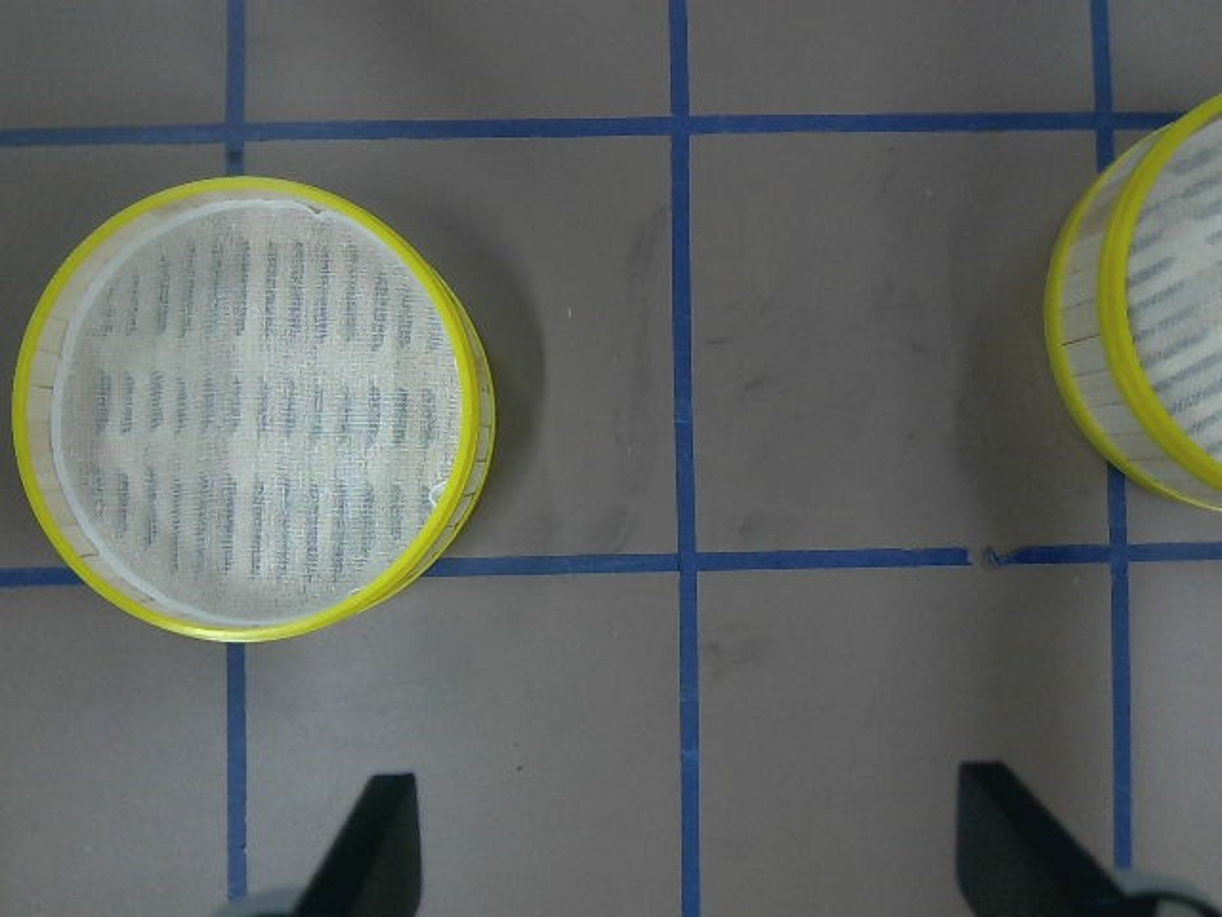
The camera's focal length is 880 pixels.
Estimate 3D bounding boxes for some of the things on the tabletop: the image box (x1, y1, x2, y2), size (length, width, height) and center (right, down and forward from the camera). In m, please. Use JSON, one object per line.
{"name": "round yellow-rimmed container", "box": [13, 178, 495, 642], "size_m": [0.214, 0.212, 0.067], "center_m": [-0.170, -0.024, 0.444]}

